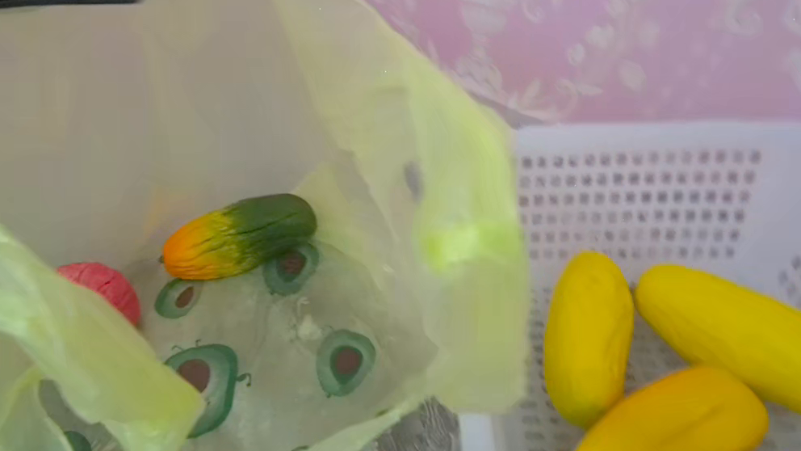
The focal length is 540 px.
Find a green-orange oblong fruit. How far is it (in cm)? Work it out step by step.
Location: (235, 238)
Endpoints: (166, 267), (311, 208)
Apparent size = sqrt((311 - 166)^2 + (267 - 208)^2) = 157 px
True size: about 12.6 cm
Depth = focal length * true size / apparent size = 540 * 12.6 / 157 = 43.3 cm
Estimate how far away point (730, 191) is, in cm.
35.4
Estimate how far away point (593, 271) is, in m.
0.353
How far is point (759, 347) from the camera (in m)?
0.306
